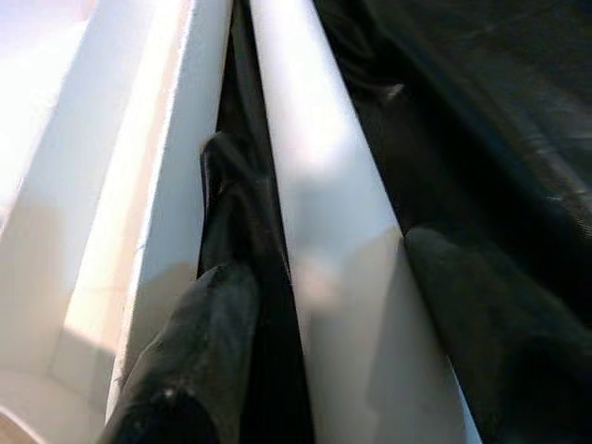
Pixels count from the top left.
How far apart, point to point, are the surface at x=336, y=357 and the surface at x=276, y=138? 7.8 centimetres
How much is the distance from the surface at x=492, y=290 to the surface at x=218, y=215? 8.5 centimetres
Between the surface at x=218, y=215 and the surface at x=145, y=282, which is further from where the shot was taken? the surface at x=218, y=215
